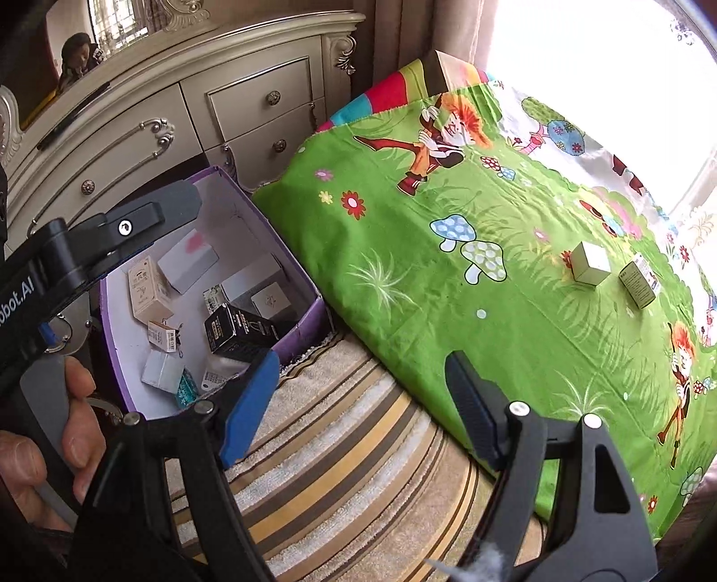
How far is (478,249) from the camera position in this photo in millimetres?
287

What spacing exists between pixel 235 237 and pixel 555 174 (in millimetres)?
591

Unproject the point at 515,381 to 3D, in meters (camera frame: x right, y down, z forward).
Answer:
(0.140, 0.095, 0.213)

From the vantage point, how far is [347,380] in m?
0.200

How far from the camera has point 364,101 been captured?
1.106 ft

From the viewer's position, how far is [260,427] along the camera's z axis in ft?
0.510

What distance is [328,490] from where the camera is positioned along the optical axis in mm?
127

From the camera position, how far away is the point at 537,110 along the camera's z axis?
448 millimetres

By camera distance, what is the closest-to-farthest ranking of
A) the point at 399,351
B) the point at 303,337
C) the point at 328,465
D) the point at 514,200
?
the point at 328,465 < the point at 399,351 < the point at 303,337 < the point at 514,200

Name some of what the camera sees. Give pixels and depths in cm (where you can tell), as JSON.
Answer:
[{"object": "black carton", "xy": [238, 334], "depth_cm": 23.6}, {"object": "striped cushion", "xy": [341, 439], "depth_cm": 15.7}, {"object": "beige carton", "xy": [146, 287], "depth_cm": 31.9}, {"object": "white cube box", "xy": [592, 264], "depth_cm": 24.4}, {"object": "purple-rimmed white cardboard box", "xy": [309, 309], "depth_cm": 23.9}, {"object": "green-and-white box", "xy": [641, 284]}]

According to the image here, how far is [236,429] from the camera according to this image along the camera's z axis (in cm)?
6.8

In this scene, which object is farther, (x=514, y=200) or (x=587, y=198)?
(x=587, y=198)

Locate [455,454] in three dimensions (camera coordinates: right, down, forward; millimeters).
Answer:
(74, 140, 178)

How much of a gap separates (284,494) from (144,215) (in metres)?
0.159

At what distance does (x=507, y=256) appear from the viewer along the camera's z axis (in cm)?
28.3

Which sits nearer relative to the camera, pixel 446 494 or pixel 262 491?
pixel 262 491

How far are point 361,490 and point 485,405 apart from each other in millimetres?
112

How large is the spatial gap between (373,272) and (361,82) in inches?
19.21
